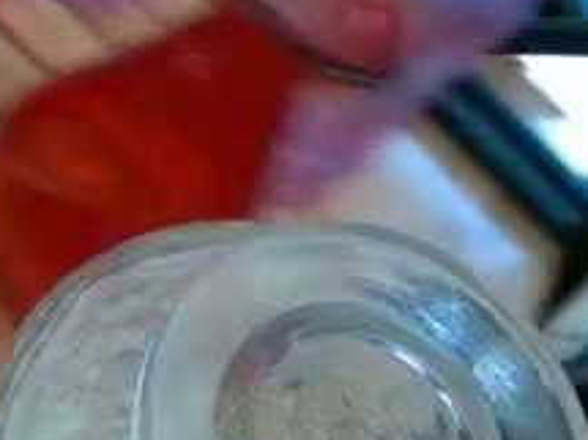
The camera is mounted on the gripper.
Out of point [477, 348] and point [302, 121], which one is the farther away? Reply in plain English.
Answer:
point [302, 121]
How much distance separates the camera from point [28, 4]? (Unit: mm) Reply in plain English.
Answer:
That's 265 mm.
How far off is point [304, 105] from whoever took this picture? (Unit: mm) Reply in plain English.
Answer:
171 mm or so.
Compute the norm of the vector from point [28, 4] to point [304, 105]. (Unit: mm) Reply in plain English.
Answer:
About 132 mm.
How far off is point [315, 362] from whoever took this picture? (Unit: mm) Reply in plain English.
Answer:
95 mm, roughly.
